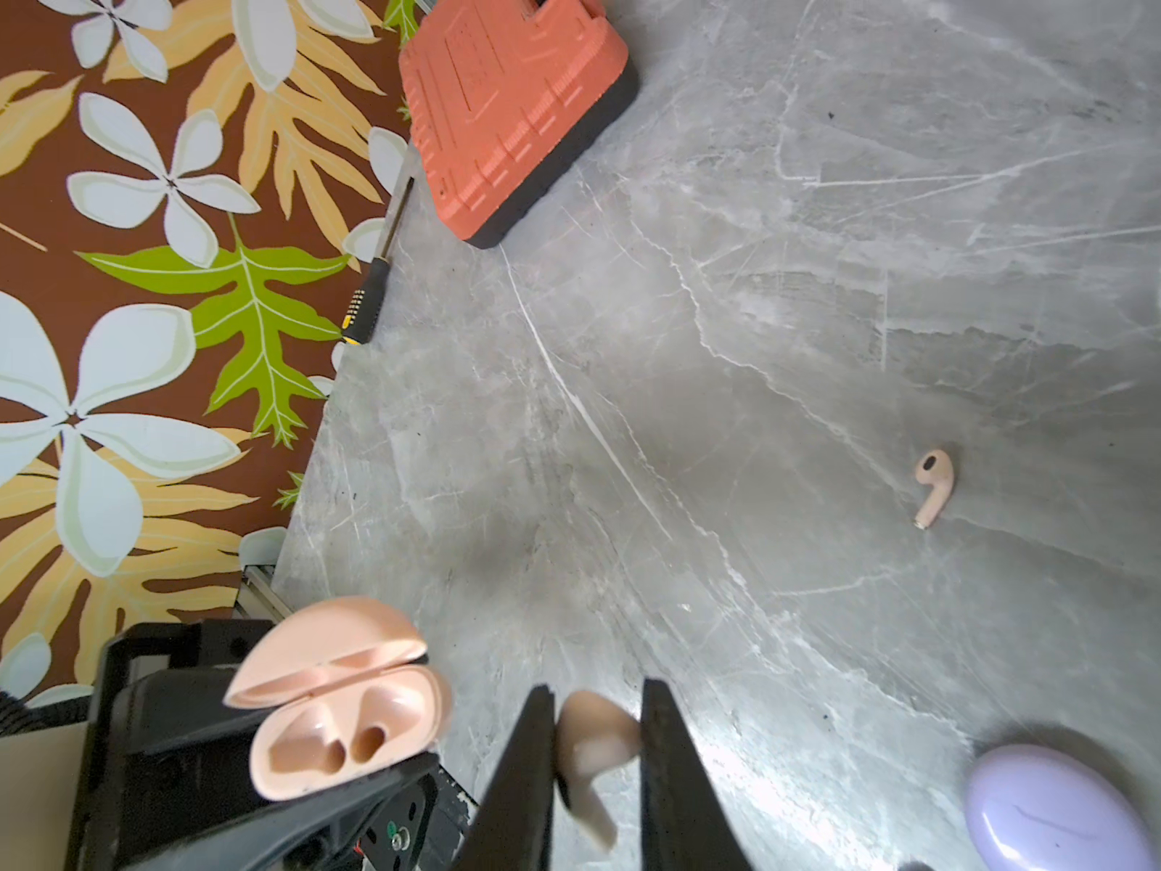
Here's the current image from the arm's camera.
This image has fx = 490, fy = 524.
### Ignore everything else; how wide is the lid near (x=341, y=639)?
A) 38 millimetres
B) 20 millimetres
B

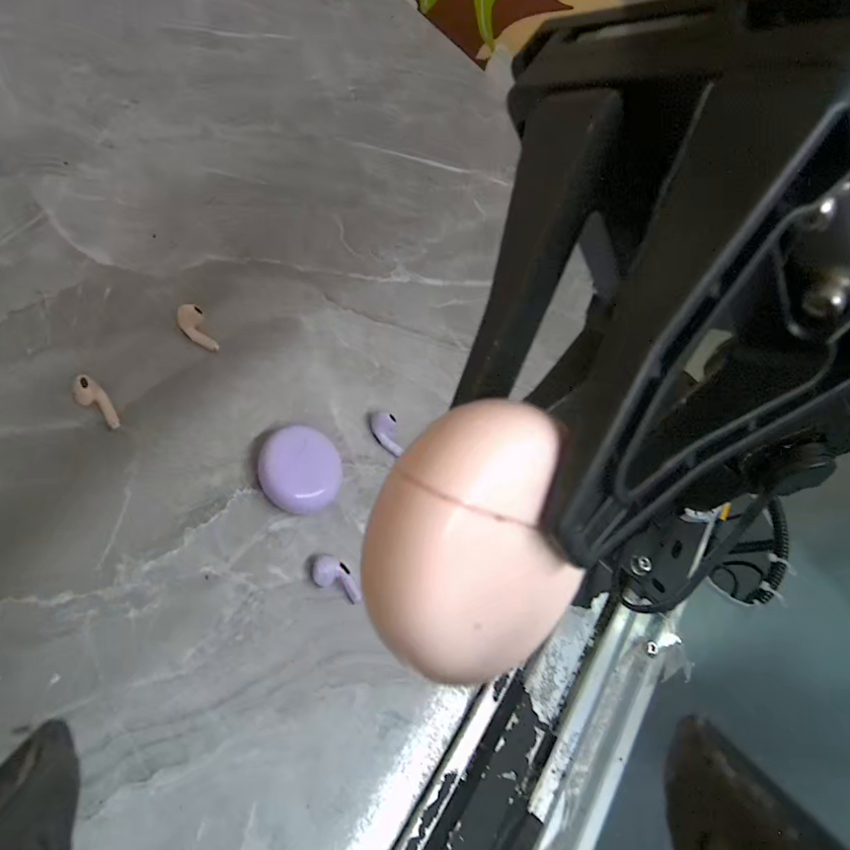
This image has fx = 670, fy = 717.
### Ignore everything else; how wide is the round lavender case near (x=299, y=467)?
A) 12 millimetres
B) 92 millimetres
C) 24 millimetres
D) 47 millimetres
D

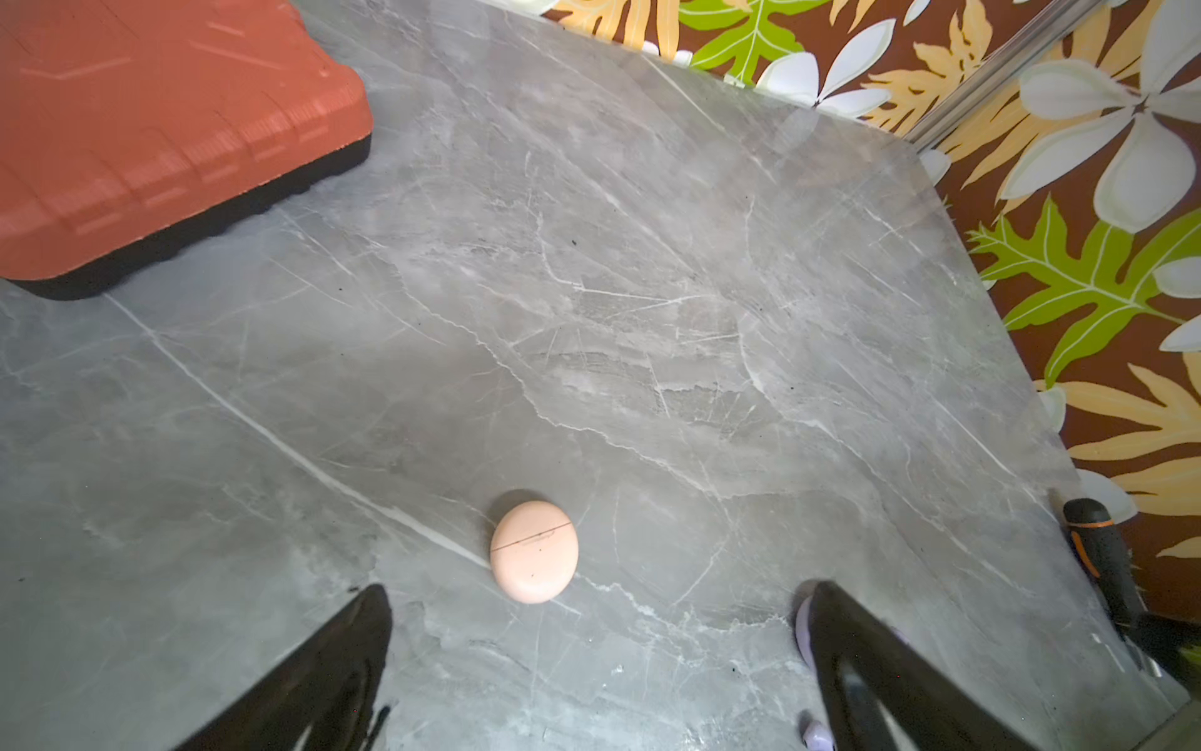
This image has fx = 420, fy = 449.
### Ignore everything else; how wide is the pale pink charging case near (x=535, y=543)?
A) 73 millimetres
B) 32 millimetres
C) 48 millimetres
C

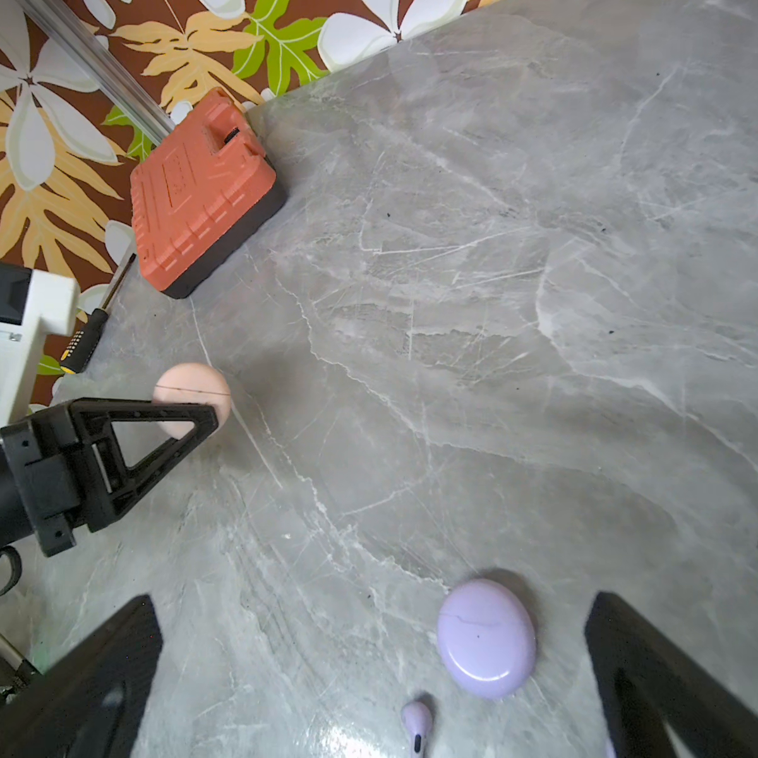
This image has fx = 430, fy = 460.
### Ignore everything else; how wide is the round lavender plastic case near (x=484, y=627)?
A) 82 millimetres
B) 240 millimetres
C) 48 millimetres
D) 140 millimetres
C

